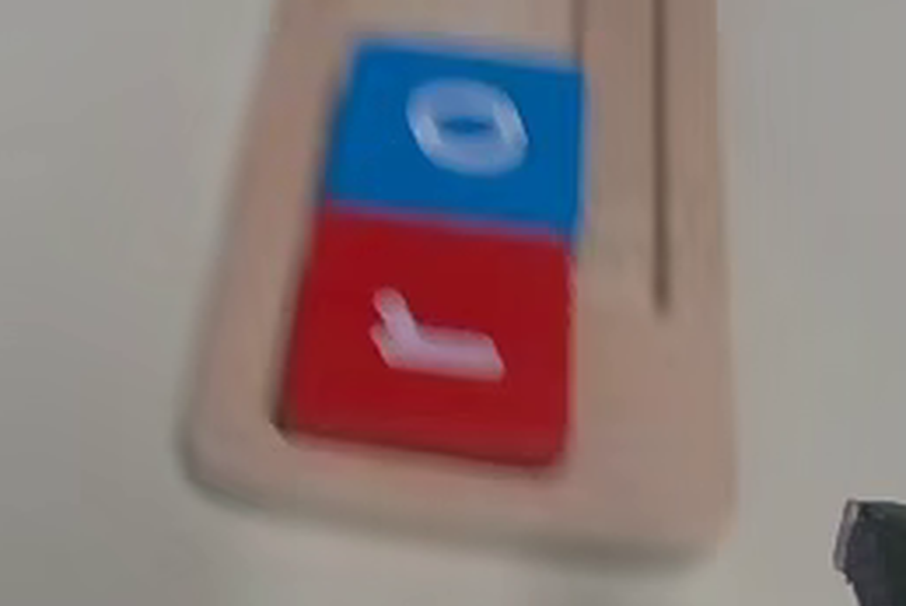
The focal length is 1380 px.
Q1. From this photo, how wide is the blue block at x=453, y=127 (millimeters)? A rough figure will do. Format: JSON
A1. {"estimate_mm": 29}

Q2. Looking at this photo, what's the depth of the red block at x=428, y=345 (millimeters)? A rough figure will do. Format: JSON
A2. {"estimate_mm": 147}

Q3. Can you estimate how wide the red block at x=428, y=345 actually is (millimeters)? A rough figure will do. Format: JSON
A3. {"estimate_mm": 30}

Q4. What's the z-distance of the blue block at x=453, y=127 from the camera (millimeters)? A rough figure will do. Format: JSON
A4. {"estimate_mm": 164}

